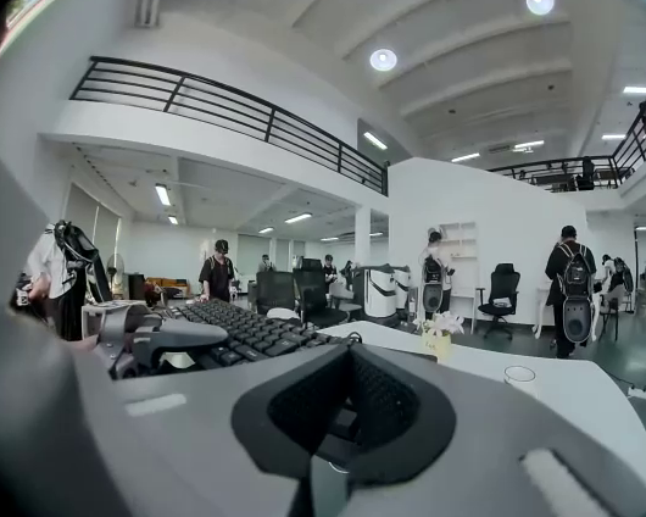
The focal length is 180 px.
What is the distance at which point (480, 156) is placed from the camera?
14.393 feet

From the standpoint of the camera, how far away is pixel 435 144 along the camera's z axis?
4.94 m

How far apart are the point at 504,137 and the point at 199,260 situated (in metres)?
10.70

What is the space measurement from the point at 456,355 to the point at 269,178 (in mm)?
2760

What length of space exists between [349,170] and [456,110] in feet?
12.92

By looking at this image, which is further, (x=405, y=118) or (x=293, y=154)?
(x=405, y=118)

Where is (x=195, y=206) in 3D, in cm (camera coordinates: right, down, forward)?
(-320.7, -125.7, 413.6)

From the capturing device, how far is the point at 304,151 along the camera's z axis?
2.83 metres

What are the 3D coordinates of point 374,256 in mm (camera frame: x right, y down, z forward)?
(1678, -56, 5796)

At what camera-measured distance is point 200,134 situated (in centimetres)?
174.6

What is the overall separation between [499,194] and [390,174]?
227.7 cm

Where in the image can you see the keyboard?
(232, 333)

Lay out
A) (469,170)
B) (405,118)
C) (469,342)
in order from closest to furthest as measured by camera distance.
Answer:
1. (469,342)
2. (469,170)
3. (405,118)

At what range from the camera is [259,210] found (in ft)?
13.77

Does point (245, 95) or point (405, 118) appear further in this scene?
point (405, 118)

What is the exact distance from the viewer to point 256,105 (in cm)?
222.5

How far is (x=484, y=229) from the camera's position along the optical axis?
7.433 ft

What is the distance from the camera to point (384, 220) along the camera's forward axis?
466.8 cm
